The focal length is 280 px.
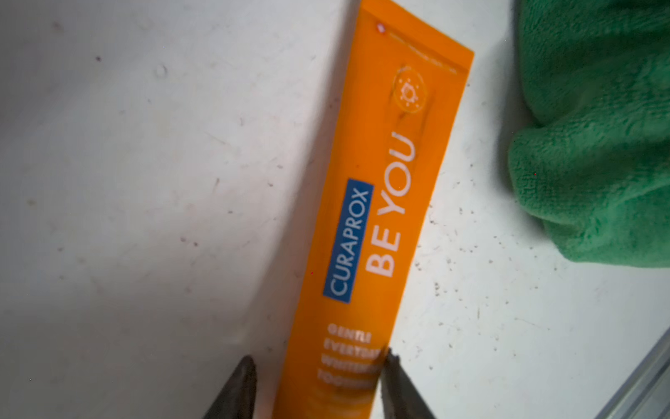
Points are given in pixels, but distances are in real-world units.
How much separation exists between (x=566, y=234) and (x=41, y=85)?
171 mm

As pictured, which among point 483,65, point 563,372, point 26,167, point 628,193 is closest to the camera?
point 26,167

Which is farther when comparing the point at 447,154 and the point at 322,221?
the point at 447,154

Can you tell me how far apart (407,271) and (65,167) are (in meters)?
0.10

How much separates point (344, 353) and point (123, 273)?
6.8 cm

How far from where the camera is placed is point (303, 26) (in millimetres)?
86

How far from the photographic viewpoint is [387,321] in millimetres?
90

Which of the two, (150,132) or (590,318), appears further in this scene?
(590,318)

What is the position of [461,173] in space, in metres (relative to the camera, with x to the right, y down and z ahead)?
(0.049, -0.013, 0.113)

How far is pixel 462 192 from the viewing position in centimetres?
11.5

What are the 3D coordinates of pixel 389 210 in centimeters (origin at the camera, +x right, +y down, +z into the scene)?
(1.6, 0.0, 8.8)

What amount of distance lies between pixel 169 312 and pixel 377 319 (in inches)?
2.51

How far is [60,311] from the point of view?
0.07m

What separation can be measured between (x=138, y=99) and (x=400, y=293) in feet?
0.31

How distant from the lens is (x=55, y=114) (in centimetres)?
6.7

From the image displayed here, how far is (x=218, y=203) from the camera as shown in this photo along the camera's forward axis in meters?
0.08

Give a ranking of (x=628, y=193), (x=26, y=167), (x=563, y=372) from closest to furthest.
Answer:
(x=26, y=167) < (x=628, y=193) < (x=563, y=372)

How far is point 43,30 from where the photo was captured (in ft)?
0.21

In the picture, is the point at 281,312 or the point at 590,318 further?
the point at 590,318

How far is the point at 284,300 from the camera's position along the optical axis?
9.5 centimetres

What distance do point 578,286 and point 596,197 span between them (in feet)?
0.25

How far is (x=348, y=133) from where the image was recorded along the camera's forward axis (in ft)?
0.28

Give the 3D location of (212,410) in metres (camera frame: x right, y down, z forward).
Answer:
(-0.031, 0.047, 0.068)
